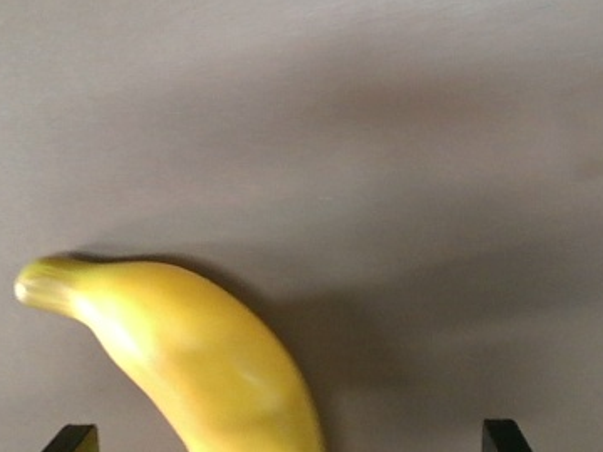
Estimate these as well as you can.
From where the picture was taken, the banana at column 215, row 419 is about 20 cm away.
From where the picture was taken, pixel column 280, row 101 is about 20 cm away.
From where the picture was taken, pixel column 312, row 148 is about 20 cm away.
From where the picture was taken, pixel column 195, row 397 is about 20 cm away.
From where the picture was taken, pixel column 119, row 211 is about 22 cm away.
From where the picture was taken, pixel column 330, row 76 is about 19 cm away.
